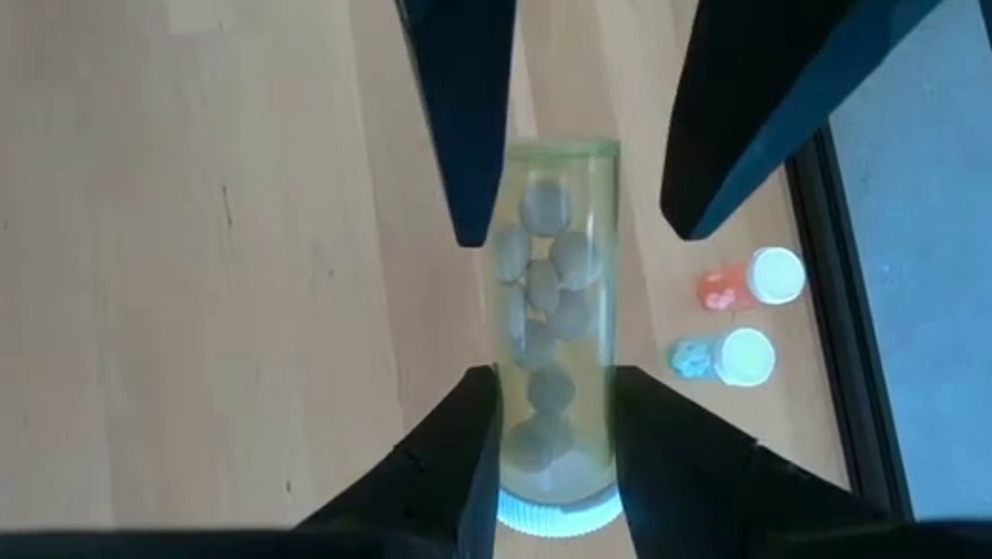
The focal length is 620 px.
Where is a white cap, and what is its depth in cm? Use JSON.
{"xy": [774, 270], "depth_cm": 29.3}
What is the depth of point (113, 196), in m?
0.30
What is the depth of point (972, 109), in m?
1.37
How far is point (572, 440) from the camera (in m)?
0.10
